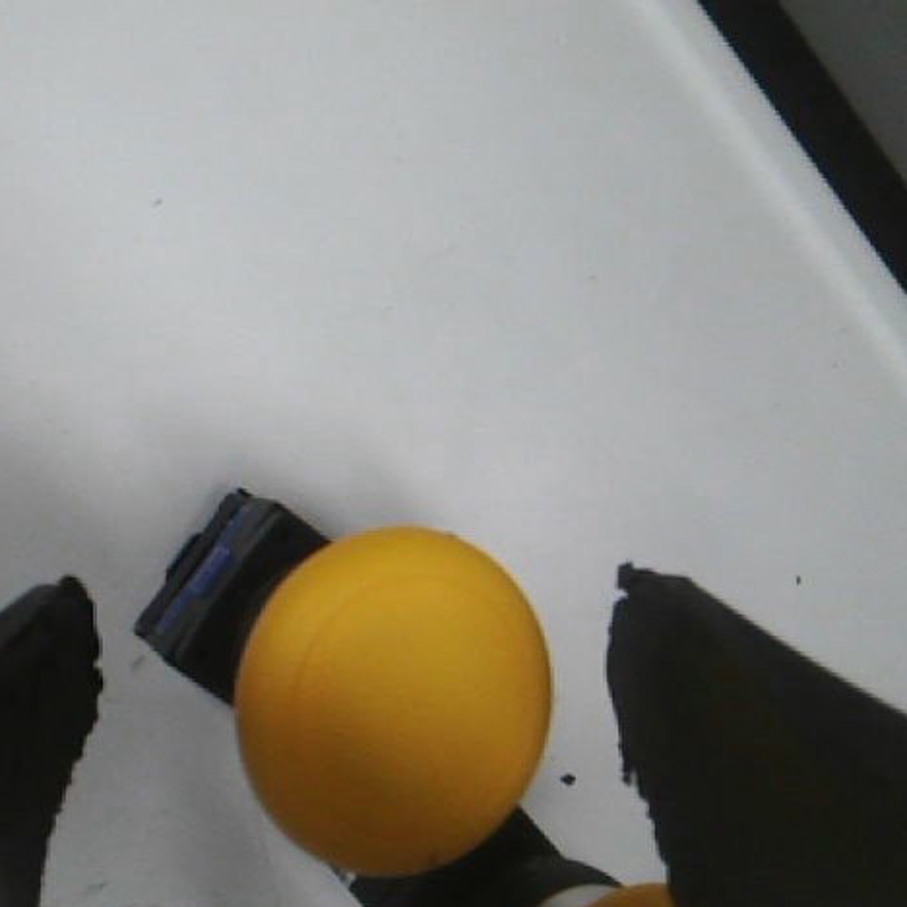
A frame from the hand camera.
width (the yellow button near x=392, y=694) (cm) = 3.9
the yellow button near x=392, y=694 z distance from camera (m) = 0.109
